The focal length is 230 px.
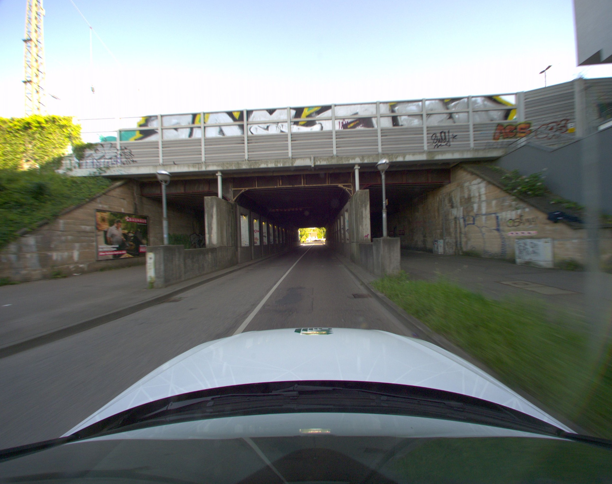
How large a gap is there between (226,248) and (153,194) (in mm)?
6905

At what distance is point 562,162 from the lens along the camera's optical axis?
8.94 meters

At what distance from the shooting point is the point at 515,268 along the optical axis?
8.19 m

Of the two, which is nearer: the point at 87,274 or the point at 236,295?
the point at 236,295

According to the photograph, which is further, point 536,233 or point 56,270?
point 56,270

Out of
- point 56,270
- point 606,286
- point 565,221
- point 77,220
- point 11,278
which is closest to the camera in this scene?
point 606,286

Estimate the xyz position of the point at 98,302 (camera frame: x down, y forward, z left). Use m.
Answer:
(1.62, 6.10, 5.64)

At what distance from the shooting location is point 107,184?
12.9m

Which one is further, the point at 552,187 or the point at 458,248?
the point at 458,248

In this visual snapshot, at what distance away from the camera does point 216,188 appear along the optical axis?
14.9 meters

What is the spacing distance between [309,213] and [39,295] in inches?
850

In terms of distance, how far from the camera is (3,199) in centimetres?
936

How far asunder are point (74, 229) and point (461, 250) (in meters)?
20.3

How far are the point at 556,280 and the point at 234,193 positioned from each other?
48.9 ft

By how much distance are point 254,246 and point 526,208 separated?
1619 centimetres

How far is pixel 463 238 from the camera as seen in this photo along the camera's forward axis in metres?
13.3

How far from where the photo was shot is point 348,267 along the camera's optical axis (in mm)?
11685

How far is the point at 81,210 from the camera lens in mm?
11176

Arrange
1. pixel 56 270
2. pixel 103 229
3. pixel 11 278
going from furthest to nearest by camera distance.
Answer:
1. pixel 103 229
2. pixel 56 270
3. pixel 11 278

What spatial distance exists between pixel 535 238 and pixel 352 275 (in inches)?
269

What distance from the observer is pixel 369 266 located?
366 inches

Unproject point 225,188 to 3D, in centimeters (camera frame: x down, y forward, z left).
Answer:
(-331, 1484, 551)

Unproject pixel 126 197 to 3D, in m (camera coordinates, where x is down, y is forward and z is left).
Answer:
(-2.59, 13.87, 11.12)
